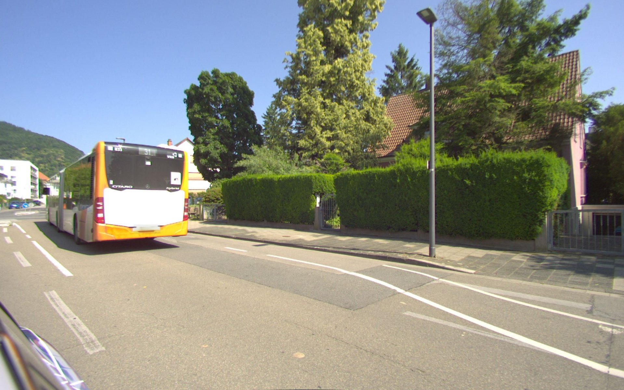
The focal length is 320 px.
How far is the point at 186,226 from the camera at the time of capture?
9563mm

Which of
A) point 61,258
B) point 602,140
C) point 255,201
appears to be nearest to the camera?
point 61,258

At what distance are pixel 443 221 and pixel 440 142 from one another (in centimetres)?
475

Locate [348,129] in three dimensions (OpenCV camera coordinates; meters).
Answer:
(2.62, -3.96, 20.58)

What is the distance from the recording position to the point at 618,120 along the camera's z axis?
24110 mm

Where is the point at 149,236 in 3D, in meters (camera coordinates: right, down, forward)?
(-4.30, 1.13, 8.81)

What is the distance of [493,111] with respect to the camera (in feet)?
45.5

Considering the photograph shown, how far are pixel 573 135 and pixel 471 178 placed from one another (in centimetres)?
949

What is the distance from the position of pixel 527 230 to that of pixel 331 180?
753cm

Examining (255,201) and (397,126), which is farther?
(397,126)

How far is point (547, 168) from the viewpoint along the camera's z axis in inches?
318

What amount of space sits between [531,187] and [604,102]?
8000 mm

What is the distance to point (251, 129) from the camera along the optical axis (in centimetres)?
3167

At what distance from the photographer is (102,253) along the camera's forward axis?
903cm

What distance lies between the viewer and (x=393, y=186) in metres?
10.9

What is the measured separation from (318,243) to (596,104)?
1230cm

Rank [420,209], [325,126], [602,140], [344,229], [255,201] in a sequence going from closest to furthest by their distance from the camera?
[420,209]
[344,229]
[255,201]
[325,126]
[602,140]

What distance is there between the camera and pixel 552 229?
8.26 meters

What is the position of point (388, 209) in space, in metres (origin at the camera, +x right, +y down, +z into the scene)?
(2.78, 0.52, 11.12)

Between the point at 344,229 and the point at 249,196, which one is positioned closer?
the point at 344,229

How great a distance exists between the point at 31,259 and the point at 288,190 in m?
9.03

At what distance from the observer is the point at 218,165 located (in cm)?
2765

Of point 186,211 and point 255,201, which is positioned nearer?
point 186,211
